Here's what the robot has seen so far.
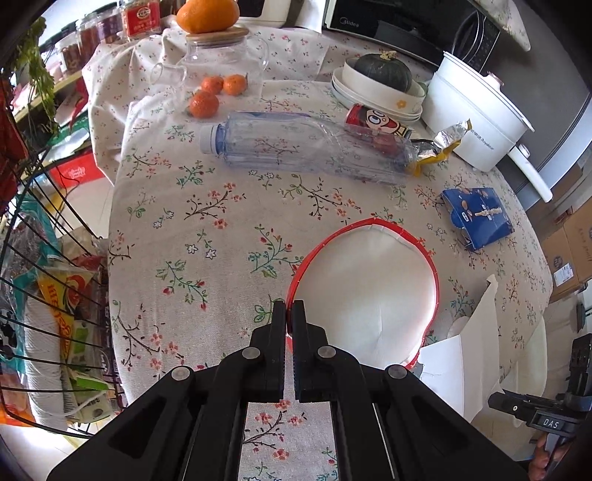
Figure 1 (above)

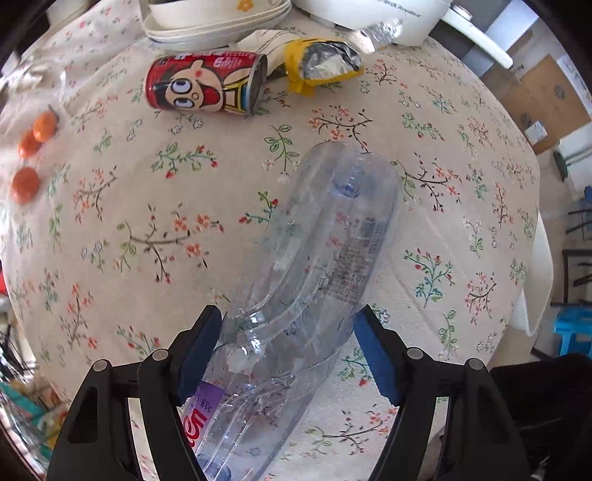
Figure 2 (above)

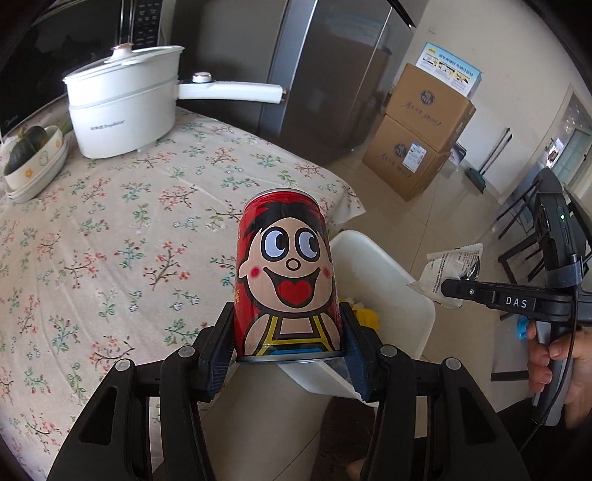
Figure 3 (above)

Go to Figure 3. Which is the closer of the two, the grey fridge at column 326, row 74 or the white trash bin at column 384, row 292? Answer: The white trash bin
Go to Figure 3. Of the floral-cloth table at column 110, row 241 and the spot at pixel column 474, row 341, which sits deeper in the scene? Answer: The spot at pixel column 474, row 341
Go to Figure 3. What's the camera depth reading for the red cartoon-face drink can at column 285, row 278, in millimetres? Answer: Approx. 95 millimeters
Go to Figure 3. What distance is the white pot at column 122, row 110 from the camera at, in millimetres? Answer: Approx. 228 millimeters
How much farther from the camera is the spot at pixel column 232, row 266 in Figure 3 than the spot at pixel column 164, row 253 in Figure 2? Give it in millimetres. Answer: 100 millimeters
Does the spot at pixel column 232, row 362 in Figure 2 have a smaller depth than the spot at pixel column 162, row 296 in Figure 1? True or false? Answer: True
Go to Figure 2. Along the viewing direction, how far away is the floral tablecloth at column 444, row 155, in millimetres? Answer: Approx. 169 millimeters
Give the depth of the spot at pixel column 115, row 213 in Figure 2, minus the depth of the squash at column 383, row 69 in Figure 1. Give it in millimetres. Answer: -118 millimeters
